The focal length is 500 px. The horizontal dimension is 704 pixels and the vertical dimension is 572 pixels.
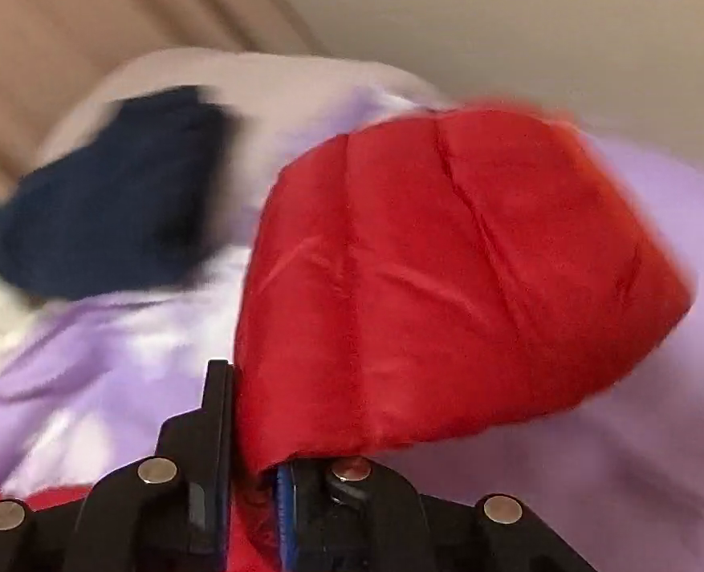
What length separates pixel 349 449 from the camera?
85 mm

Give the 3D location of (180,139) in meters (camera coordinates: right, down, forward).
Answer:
(-0.162, -0.141, 0.440)

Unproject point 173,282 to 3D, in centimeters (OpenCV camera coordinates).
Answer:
(-16.1, -0.2, 43.1)

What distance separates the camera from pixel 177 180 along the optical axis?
16.93 inches

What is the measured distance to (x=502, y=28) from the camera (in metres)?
0.741

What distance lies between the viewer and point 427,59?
39.11 inches

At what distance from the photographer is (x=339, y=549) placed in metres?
0.070

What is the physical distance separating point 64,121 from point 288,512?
1.281 meters

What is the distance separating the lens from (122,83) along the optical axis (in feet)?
3.323

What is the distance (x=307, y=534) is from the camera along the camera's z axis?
0.234 ft

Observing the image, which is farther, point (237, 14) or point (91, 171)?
point (237, 14)

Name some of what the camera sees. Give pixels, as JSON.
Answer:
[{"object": "sleeve", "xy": [448, 276]}]

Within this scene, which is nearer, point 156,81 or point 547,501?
point 547,501

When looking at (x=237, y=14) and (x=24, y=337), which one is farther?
(x=237, y=14)

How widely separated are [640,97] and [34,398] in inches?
36.17

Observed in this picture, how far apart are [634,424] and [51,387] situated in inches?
21.21

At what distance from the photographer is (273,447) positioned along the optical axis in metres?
0.086

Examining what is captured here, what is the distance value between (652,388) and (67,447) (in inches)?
21.04
